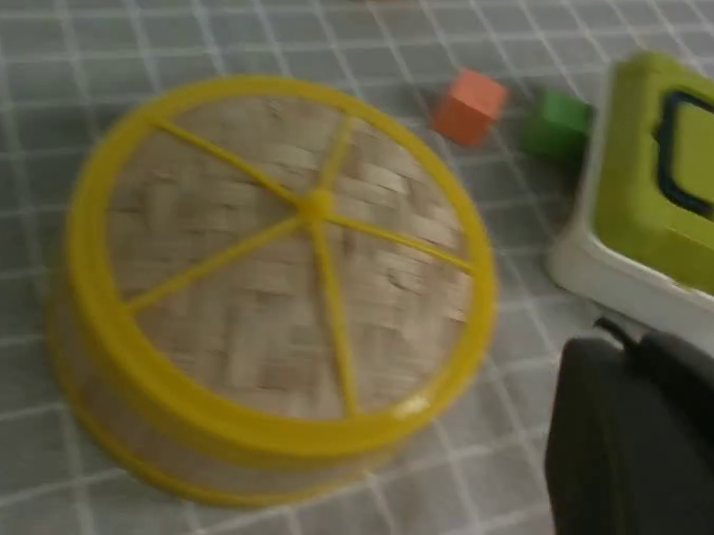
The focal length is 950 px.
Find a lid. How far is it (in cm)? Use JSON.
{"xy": [294, 251], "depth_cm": 43.8}
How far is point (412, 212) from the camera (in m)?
0.48
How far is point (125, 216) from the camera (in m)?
0.43
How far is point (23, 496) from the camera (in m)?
0.43
